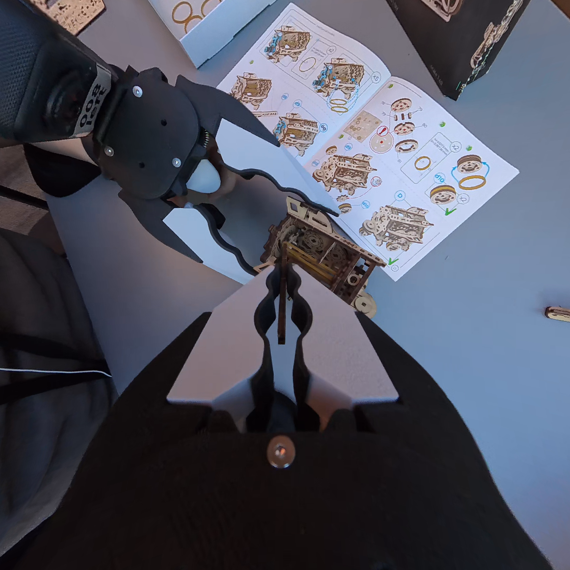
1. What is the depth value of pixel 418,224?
227mm
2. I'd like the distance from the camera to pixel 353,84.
243mm
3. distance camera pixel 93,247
314mm
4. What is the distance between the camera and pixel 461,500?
43mm
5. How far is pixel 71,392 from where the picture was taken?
259mm
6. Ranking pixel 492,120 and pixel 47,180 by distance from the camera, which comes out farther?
pixel 47,180
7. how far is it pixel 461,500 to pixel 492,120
302mm
